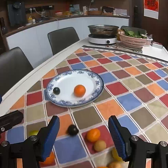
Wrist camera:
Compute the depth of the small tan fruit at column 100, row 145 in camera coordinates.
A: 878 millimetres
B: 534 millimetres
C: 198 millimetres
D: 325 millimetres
C
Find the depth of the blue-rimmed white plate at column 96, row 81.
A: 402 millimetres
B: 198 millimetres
A
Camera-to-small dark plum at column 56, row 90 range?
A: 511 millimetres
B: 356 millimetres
B
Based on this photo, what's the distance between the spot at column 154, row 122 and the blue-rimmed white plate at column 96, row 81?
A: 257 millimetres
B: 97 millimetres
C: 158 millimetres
A
